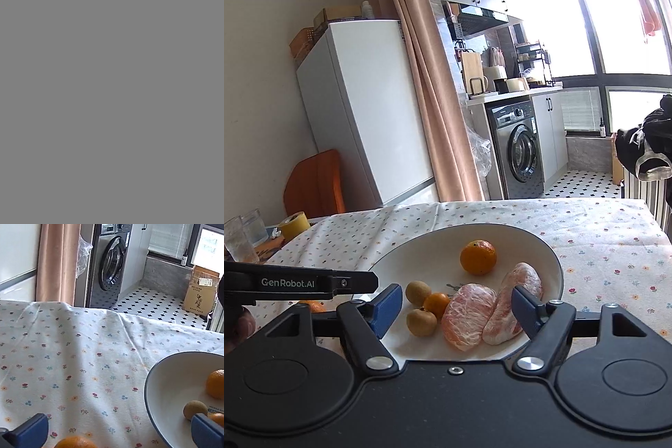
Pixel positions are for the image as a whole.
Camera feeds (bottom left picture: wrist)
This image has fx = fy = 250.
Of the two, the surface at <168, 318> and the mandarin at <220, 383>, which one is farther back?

the surface at <168, 318>

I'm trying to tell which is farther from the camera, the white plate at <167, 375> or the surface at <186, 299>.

the surface at <186, 299>

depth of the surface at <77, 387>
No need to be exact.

286 mm

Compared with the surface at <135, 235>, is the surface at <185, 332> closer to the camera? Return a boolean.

true

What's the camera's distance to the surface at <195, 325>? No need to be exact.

2195 mm

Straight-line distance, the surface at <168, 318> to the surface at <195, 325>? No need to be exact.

257 mm

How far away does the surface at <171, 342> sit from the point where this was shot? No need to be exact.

427 mm

